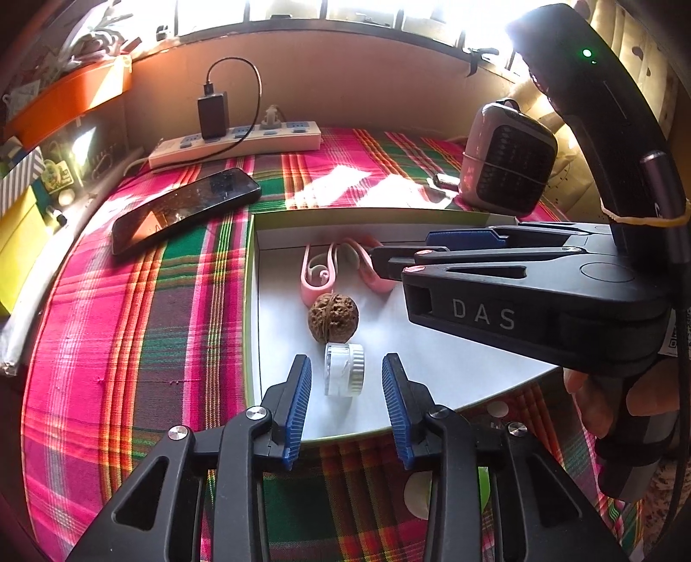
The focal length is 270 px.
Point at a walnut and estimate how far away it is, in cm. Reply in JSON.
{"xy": [332, 319], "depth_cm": 14.0}
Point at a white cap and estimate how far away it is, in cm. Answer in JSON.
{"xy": [344, 359], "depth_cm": 12.0}
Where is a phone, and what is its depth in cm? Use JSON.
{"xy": [217, 194], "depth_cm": 22.6}
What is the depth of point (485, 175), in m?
0.24
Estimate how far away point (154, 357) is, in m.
0.13
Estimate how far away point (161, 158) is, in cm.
27.0
